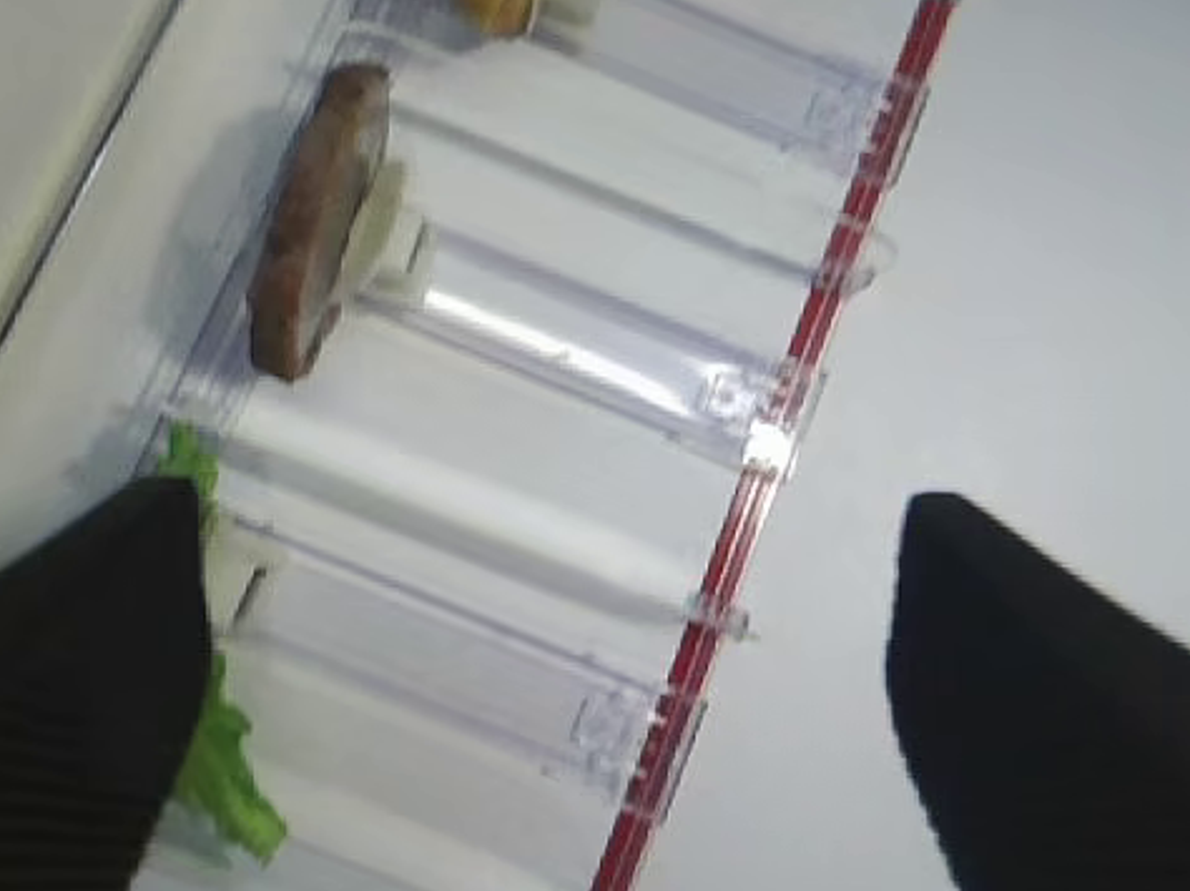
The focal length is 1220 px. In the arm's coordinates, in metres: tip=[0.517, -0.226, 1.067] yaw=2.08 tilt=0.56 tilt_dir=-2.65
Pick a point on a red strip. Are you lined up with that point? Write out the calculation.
Red strip: pixel (651, 786)
Spot straight below the gripper: (544, 526)
Error right in the image: about 0.032 m
Error up in the image: about -0.075 m
Image right, in the arm's axes = (cos(yaw), sin(yaw)) = (cos(2.08), sin(2.08)) = (-0.487, 0.873)
Image up, in the arm's axes = (-sin(yaw), cos(yaw)) = (-0.873, -0.487)
Move = error right * image right + error up * image up = 0.032 * (-0.487, 0.873) + (-0.075) * (-0.873, -0.487) = (0.050, 0.064) m
Target = tip + move = (0.517, -0.226) + (0.050, 0.064) = (0.567, -0.162) m
Distance to move = sqrt(0.050^2 + 0.064^2) = 0.081 m
Lined up (within 0.02 m)? 0.081 >= 0.02, so no
